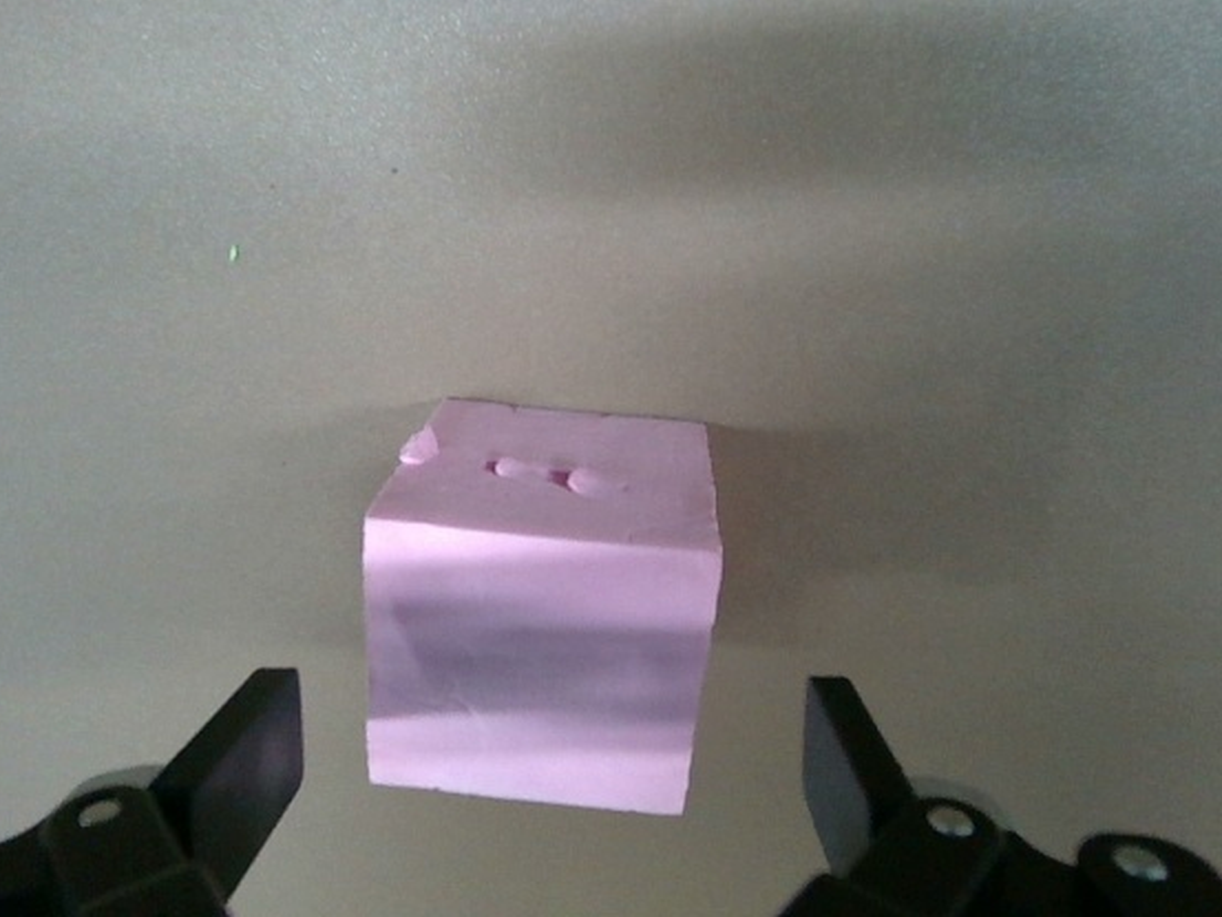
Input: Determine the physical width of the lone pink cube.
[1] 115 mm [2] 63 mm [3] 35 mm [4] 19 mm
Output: 2
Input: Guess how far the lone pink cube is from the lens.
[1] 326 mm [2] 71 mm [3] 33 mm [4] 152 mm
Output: 4
